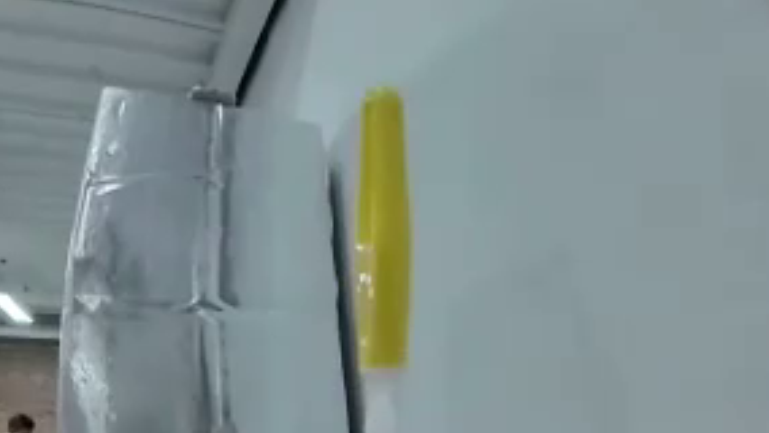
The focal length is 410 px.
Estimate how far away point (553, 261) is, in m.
0.34
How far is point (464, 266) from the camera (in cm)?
42.8
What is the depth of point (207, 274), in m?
0.51
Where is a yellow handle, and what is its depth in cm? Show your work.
Position in the image: (385, 220)
Endpoints: (383, 90), (383, 366)
Apparent size = 366 - 90 = 276 px
Physical size ≈ 8.3 cm
Distance = focal length * physical size / apparent size = 410 * 8.3 / 276 = 12.3 cm
